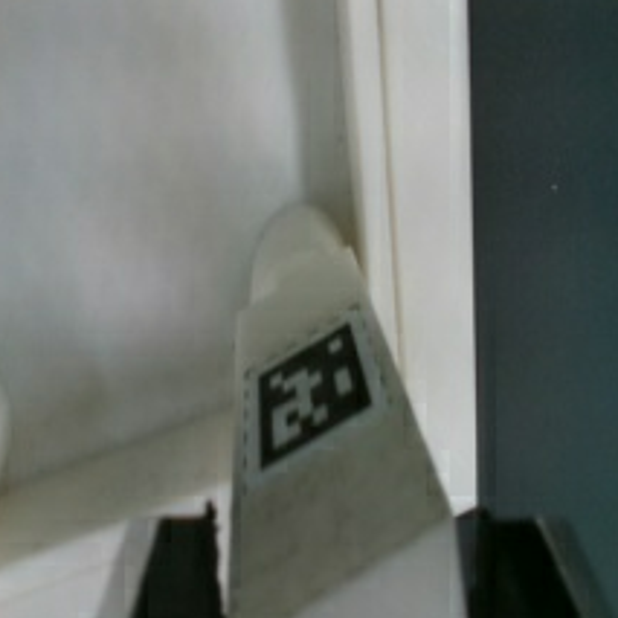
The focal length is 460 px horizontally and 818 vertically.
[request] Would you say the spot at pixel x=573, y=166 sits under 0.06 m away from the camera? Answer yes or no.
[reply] no
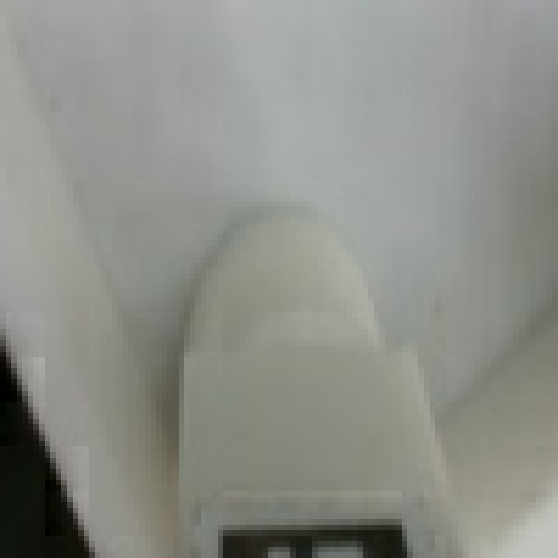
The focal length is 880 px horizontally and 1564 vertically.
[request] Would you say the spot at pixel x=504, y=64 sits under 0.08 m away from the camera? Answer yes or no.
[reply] no
